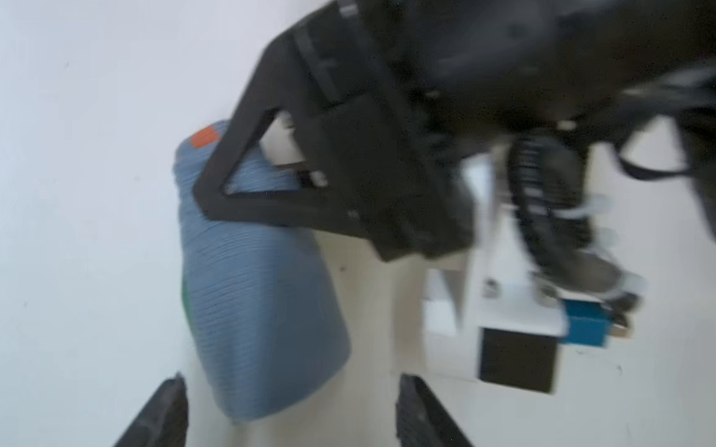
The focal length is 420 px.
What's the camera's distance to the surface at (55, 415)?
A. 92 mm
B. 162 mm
B. 162 mm
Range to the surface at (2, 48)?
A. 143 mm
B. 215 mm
A. 143 mm
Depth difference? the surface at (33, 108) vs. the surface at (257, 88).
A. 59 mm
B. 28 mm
B. 28 mm
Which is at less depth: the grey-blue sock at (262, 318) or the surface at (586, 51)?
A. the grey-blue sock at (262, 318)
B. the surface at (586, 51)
B. the surface at (586, 51)
